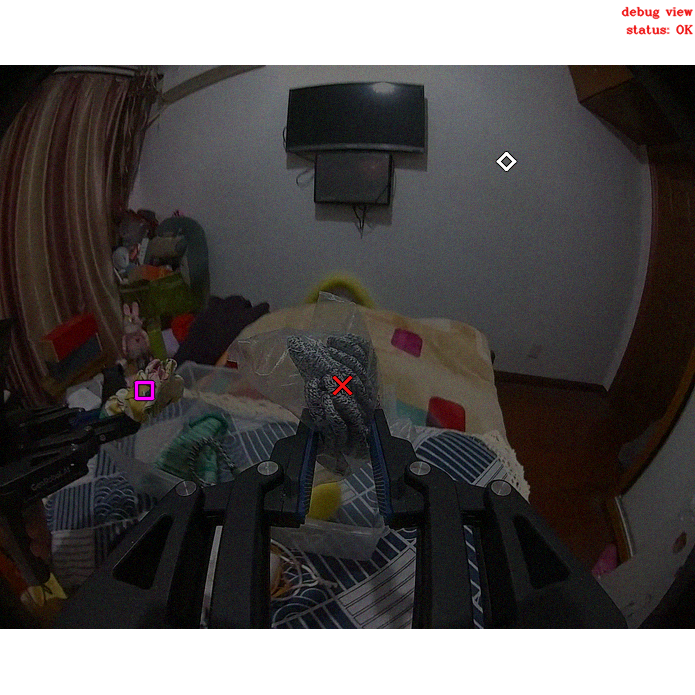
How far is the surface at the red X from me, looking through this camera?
10 cm
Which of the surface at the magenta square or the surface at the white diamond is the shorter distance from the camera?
the surface at the magenta square
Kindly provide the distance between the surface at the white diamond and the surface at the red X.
158 cm
